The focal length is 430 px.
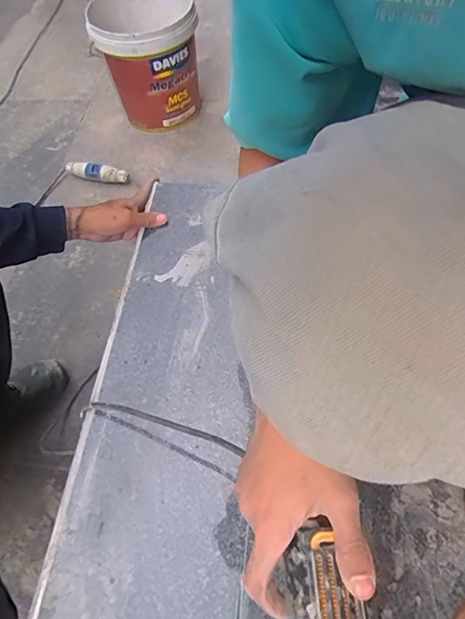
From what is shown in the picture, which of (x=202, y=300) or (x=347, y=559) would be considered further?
(x=202, y=300)

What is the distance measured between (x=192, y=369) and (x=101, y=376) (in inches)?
4.48

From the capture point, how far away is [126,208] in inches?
24.49

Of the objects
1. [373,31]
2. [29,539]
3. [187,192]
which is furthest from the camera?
[29,539]

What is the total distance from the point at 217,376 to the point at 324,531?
25.5cm

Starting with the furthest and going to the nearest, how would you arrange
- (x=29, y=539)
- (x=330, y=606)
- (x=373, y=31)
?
1. (x=29, y=539)
2. (x=330, y=606)
3. (x=373, y=31)

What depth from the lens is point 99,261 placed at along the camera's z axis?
1.08 m

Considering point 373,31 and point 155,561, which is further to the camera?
point 155,561

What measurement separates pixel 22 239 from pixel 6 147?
0.98 metres

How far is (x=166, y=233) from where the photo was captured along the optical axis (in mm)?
633

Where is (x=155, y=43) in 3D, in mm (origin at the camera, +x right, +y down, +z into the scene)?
(-197, -683, 1074)

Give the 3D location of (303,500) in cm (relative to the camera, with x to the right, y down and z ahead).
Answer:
(4.6, 12.5, 28.3)

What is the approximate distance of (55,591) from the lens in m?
0.42

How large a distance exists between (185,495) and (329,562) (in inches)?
8.45

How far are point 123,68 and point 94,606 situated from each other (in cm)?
120.9

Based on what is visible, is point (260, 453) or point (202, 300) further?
point (202, 300)

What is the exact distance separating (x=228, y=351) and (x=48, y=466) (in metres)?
0.55

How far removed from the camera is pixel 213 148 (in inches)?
50.06

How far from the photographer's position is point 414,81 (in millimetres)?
202

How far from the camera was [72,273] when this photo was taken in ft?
3.51

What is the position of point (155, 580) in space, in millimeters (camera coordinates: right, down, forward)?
(-76, 265, 422)

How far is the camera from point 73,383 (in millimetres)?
943

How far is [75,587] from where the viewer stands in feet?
1.38
